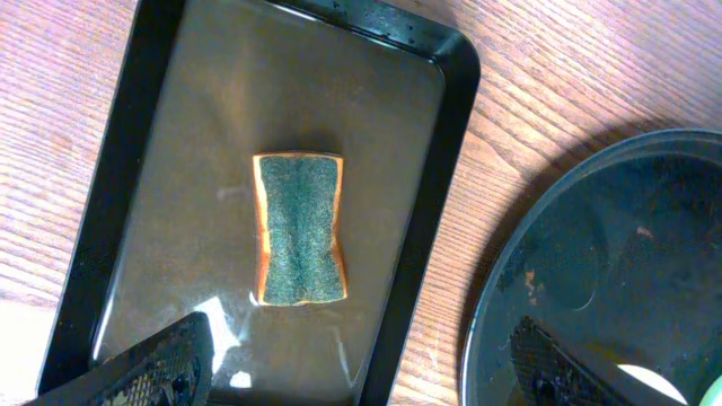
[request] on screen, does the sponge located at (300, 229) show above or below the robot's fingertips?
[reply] above
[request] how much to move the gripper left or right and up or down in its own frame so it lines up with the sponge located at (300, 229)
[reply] left by 3.7 cm, then down by 4.0 cm
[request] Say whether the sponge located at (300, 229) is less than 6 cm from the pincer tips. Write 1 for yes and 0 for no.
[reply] 0
